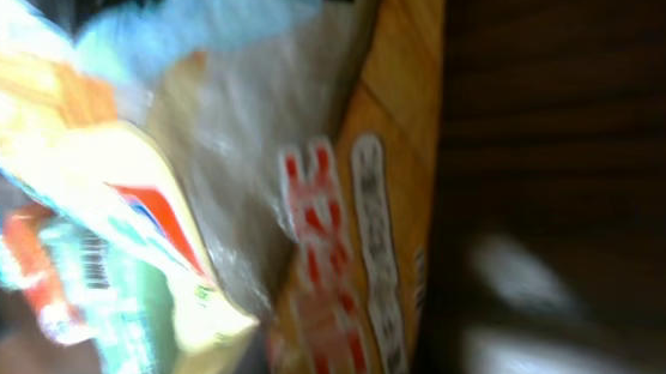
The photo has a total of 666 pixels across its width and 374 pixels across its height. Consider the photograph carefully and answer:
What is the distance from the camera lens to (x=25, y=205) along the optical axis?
19.1cm

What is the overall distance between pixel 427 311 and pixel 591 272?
0.121 feet

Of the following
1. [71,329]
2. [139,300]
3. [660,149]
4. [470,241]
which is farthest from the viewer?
[71,329]

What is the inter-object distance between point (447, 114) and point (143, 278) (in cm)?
12.4

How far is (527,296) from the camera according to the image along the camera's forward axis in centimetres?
7.9

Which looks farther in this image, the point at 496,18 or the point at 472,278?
the point at 472,278

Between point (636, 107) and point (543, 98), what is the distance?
0.041ft

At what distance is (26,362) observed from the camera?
1.758 ft

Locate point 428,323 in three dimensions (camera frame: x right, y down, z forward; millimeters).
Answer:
(23, 33, 96)

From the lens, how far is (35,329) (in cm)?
40.6

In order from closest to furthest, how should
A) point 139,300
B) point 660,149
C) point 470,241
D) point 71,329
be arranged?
point 660,149 → point 470,241 → point 139,300 → point 71,329

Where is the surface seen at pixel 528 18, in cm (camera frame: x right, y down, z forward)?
(3.1, -2.6, 6.1)

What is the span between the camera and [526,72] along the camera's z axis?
6.4cm

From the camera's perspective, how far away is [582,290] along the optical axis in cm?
7.2

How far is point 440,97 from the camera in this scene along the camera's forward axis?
74 mm

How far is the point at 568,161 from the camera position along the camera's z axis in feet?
0.215

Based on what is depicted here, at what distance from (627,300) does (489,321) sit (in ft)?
0.086

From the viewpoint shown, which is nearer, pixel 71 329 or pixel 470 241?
pixel 470 241

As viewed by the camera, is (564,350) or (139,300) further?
(139,300)

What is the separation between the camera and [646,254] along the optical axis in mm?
64

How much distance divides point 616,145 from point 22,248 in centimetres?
24.8

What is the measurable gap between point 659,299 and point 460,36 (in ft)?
0.182

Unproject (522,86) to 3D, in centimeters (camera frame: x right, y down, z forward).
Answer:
(3.2, -1.7, 6.5)
